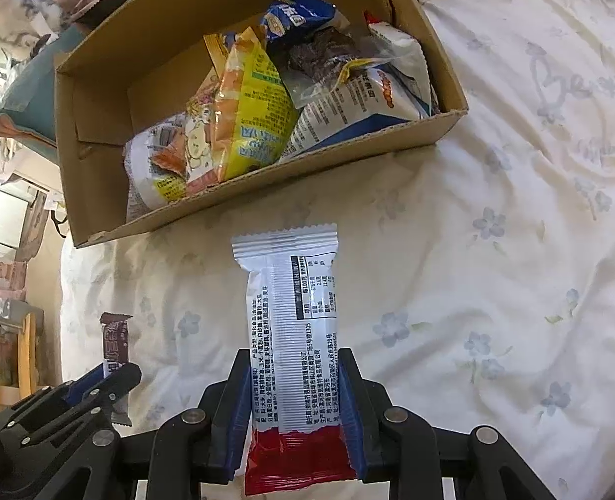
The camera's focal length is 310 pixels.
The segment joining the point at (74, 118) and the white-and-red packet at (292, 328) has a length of 27cm.
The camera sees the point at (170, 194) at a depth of 22cm.
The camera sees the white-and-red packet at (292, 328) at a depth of 11cm.
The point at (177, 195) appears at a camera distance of 22cm.
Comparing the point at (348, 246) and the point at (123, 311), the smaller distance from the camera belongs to the point at (348, 246).
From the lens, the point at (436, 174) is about 19cm away.
